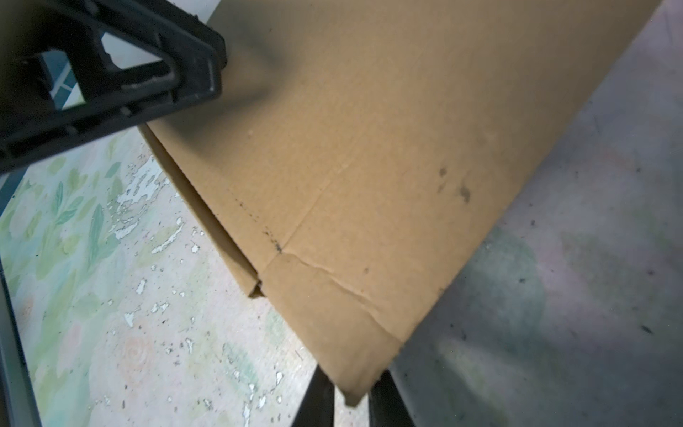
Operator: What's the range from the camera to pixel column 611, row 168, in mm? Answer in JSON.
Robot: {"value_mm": 99}
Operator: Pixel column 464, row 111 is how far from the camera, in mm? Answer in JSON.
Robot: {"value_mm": 77}
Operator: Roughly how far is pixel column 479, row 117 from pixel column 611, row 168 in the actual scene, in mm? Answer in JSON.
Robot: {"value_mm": 72}
